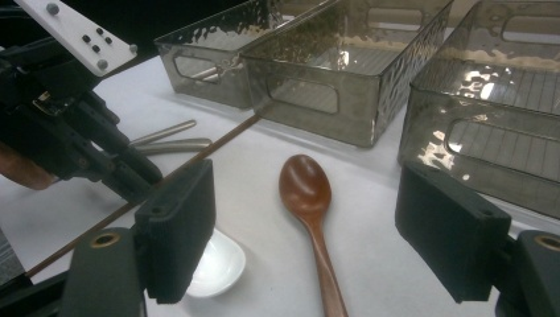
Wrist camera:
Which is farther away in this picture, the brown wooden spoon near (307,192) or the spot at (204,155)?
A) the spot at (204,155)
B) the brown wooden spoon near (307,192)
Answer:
A
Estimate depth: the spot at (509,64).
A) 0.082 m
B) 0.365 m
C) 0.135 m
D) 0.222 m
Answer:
B
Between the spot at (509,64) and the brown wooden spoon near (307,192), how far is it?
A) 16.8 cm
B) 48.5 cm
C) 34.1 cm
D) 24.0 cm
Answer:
C
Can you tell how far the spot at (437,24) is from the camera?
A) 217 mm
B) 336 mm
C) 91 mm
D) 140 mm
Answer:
B
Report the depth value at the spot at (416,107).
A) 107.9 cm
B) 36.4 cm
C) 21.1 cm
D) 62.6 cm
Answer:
C
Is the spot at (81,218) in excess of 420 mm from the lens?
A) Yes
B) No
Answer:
B
